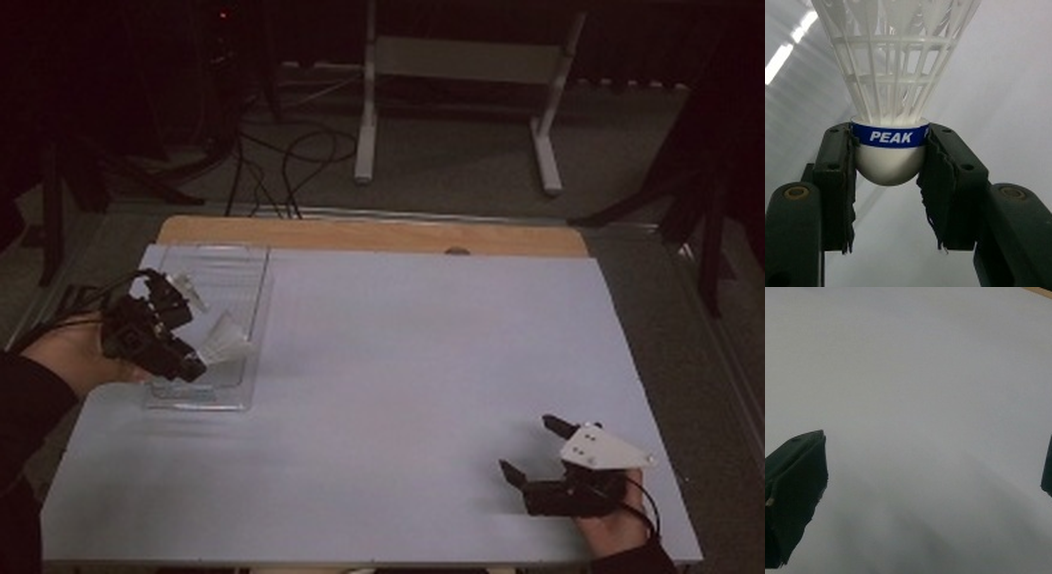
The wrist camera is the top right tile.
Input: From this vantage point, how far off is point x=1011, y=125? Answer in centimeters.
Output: about 25.6 cm
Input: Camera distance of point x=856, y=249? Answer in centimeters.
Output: about 23.9 cm
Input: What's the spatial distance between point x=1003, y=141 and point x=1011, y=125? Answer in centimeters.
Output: about 1.5 cm
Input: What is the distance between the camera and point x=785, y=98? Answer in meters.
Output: about 0.223 m
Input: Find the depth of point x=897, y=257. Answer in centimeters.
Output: about 24.6 cm
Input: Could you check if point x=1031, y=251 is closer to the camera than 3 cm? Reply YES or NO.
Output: NO
